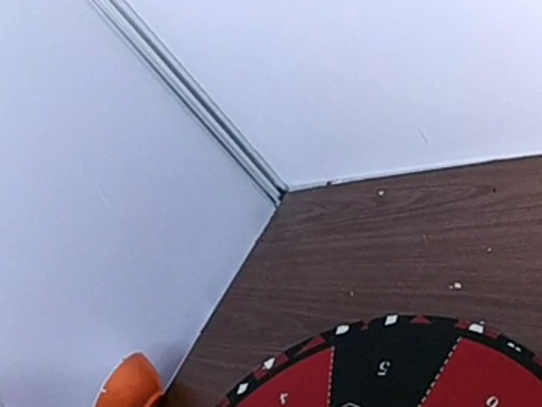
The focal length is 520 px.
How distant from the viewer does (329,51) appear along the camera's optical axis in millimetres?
593

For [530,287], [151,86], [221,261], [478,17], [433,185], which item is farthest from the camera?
[221,261]

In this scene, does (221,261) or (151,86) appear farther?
(221,261)

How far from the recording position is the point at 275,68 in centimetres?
66.0

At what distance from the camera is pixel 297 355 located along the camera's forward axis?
20.96 inches

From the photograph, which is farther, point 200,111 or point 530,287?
point 200,111

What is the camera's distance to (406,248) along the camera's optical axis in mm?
547

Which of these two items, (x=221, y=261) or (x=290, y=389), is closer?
(x=290, y=389)

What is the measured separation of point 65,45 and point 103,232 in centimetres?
26.4

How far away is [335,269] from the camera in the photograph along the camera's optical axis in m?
0.602

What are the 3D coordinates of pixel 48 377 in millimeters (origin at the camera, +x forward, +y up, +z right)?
(603, -215, -290)

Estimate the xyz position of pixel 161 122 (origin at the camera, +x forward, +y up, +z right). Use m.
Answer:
(0.756, 0.121, -0.161)

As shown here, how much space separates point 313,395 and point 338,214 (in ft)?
0.891

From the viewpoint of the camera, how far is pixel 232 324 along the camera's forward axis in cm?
65.6

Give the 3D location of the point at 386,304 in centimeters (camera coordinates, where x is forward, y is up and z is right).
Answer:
(50.4, -10.1, 11.4)

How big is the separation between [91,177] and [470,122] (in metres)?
0.485

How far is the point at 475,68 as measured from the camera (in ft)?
1.640

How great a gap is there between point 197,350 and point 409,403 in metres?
0.343

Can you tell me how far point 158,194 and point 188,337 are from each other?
8.33 inches

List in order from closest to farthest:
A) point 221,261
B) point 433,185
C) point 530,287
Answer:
point 530,287 → point 433,185 → point 221,261

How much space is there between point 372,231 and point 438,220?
0.296 ft

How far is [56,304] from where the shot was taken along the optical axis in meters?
0.625

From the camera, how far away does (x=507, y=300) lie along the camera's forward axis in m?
0.411
